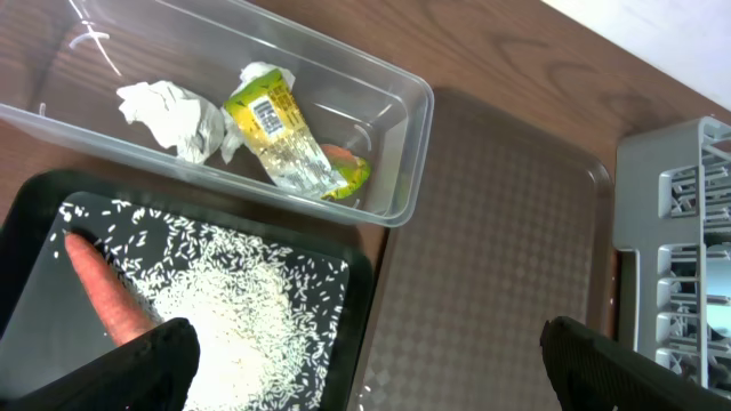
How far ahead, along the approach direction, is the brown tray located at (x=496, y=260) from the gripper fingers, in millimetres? It's 289 millimetres.
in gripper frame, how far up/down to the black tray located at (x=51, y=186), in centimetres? The gripper should go 4.3 centimetres down.
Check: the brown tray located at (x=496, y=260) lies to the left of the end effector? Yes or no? No
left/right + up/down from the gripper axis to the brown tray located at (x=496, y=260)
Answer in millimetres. Move the gripper 148 millimetres right and 175 millimetres down.
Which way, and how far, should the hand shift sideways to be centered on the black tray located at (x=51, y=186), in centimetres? Looks like 25.3 centimetres left.
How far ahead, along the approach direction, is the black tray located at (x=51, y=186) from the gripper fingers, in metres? Still 0.199 metres.
